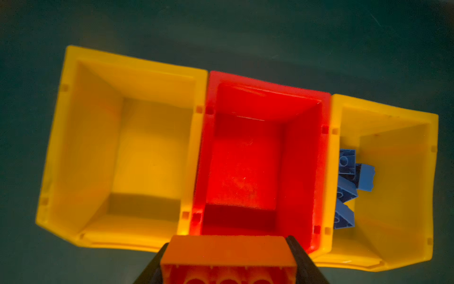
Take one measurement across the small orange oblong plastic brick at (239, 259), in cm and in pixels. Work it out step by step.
Real size ≈ 5.4 cm
Opposite edges: (161, 259), (294, 259)
Size in pixels = 294 - 161 = 133 px
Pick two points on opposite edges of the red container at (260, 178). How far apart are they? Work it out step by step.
Real size ≈ 11.7 cm
Opposite edges: (200, 154), (324, 170)
Size in pixels = √((324 - 200)² + (170 - 154)²) = 125 px
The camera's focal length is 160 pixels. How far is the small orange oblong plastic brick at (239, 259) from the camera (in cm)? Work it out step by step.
Depth = focal length × real size / size in pixels = 160 × 5.4 / 133 = 6.5 cm
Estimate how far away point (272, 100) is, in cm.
16.6
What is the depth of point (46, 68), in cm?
21.0
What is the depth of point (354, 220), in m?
0.221
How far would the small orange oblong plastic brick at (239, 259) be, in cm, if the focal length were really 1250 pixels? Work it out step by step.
Depth = focal length × real size / size in pixels = 1250 × 5.4 / 133 = 50.8 cm
